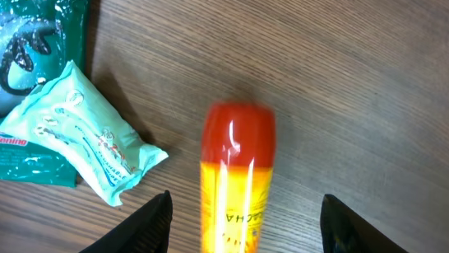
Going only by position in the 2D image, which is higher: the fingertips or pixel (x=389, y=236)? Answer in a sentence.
In the 2D image, the fingertips appear higher than pixel (x=389, y=236).
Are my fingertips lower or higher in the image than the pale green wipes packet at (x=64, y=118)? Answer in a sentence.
In the image, the fingertips appear lower than the pale green wipes packet at (x=64, y=118).
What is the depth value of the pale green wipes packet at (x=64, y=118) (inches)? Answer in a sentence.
Looking through the camera, the pale green wipes packet at (x=64, y=118) is about 8.2 inches away.
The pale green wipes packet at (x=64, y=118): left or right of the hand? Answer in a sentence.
Aligning the TCP with the pale green wipes packet at (x=64, y=118) requires a shift to the left.
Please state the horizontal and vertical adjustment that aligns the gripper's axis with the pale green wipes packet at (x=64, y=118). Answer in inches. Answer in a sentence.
The in-plane displacement from the gripper axis to the pale green wipes packet at (x=64, y=118) amounts to 5.6 inches left and 0.9 inches down.
